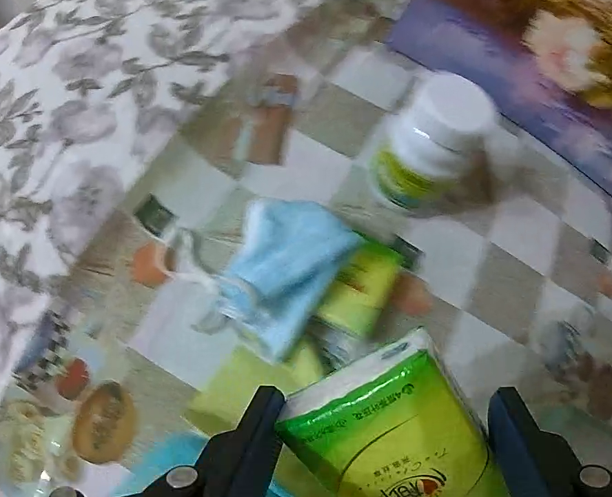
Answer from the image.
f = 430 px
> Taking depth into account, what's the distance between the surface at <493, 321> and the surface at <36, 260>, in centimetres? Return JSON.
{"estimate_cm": 33.7}
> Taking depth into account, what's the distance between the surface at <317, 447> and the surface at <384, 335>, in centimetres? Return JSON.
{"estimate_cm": 17.9}
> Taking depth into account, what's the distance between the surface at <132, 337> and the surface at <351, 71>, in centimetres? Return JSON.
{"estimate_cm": 29.0}
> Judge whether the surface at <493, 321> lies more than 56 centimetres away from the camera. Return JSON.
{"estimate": false}
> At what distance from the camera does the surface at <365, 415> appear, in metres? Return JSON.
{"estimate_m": 0.097}
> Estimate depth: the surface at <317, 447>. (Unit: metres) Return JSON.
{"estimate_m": 0.102}
